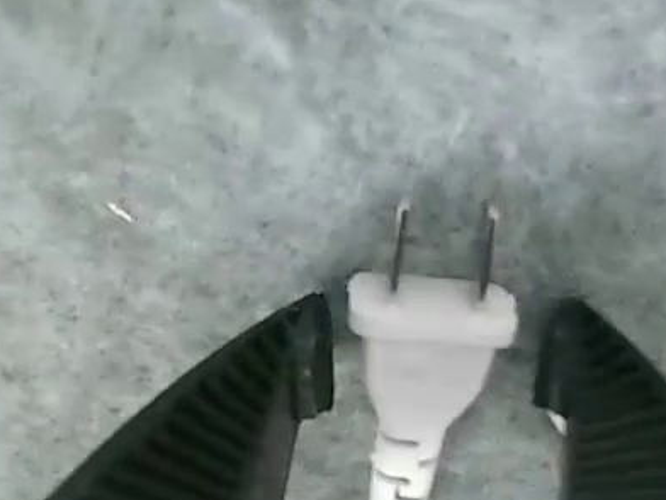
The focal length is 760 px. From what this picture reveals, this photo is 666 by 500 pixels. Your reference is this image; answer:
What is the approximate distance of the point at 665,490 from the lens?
0.277ft

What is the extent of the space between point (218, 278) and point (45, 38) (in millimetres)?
43

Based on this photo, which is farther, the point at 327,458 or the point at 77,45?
the point at 327,458

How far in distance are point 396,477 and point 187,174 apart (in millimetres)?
57

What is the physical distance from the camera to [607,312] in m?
0.120

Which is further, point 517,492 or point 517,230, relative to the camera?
point 517,492

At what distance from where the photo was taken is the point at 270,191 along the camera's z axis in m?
0.115

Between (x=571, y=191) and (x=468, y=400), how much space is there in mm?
35

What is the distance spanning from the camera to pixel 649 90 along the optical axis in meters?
0.101

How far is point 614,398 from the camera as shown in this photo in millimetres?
98

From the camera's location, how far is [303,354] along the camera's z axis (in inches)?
4.37

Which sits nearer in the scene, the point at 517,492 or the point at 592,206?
the point at 592,206

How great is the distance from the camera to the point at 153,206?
118 millimetres

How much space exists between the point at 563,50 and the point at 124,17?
5.9 centimetres

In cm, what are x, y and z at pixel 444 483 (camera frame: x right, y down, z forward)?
(2.0, 4.2, 14.0)

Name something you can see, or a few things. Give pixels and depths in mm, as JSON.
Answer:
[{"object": "white two-prong plug", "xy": [420, 339], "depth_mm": 112}]

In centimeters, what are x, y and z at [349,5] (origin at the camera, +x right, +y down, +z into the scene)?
(0.2, -3.2, 10.0)

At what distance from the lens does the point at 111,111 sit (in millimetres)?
111
